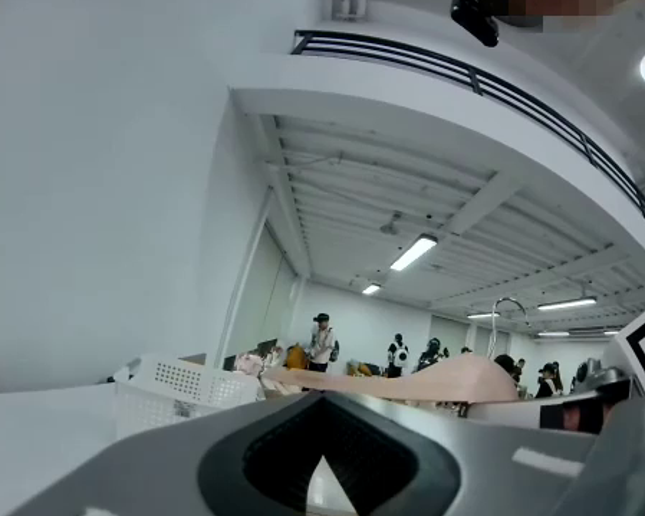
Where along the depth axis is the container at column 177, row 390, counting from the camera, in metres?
Its depth is about 0.523 m.
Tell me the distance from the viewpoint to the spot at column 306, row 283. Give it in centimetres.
I'd say 576.3 cm.
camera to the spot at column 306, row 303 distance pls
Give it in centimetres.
559.6 cm.
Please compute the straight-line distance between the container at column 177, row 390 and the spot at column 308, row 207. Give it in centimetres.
Approximately 261.9 cm.
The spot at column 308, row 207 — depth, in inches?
I'd estimate 114.0 in.
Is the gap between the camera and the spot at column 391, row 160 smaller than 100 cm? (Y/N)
N
